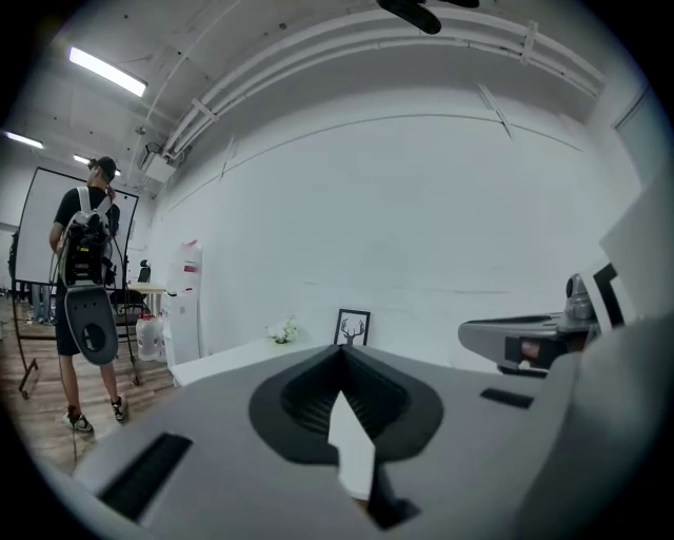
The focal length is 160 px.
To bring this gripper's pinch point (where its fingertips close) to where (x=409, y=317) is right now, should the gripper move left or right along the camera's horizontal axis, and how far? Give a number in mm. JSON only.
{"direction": "right", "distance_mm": 319}

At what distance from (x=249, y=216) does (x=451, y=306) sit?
1420 millimetres

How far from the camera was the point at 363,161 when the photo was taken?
81.4 centimetres

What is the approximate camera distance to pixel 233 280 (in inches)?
43.97

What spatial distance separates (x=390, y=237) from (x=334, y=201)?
37.6cm

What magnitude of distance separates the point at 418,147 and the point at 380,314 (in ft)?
3.095

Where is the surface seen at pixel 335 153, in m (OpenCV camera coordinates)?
(-0.019, -0.747, 0.884)

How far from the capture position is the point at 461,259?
0.620 metres

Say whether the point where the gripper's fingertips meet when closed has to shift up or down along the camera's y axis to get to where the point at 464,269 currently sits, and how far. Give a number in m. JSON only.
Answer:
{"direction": "up", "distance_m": 0.055}

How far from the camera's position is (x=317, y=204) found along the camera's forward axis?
0.895 meters

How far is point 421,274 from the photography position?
2.230 ft

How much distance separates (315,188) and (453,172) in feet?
2.583

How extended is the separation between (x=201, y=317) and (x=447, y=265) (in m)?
2.074

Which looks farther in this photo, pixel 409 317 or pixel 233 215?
pixel 233 215

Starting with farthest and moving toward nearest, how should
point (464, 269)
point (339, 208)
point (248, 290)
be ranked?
point (248, 290) > point (339, 208) > point (464, 269)

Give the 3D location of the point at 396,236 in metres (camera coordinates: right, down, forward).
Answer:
(0.280, -0.160, 0.732)

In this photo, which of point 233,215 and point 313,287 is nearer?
point 313,287

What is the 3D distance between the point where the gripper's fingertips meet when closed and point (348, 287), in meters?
0.687

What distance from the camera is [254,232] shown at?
41.95 inches

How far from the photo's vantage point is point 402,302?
2.292 feet

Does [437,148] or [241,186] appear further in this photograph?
[241,186]

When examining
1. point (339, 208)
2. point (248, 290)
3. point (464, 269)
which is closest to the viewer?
point (464, 269)

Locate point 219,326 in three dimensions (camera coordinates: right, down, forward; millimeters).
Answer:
(-1041, 496, 1159)

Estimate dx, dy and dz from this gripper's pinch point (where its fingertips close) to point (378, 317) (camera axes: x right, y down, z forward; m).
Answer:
(0.184, 0.177, 0.619)

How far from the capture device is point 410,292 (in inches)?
27.22

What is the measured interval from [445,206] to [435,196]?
70 millimetres

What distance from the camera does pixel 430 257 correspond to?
2.203 ft
